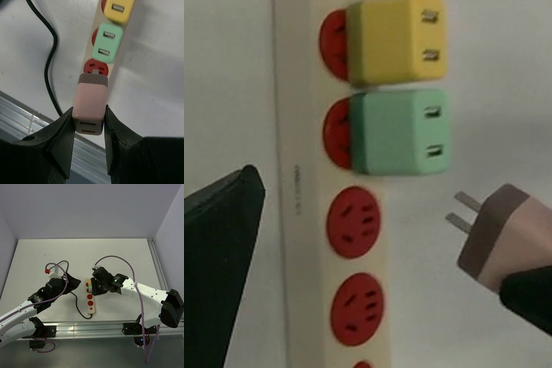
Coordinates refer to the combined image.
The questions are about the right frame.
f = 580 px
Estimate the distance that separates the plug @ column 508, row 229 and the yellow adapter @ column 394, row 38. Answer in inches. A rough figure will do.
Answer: Around 4 inches.
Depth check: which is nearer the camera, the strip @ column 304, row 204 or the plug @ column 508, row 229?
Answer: The plug is closer.
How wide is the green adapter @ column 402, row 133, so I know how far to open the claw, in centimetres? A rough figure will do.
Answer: Somewhere near 5 centimetres.
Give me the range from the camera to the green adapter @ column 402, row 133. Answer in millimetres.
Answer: Somewhere near 267 millimetres.
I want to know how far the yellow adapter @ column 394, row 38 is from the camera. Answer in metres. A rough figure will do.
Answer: That's 0.27 metres.
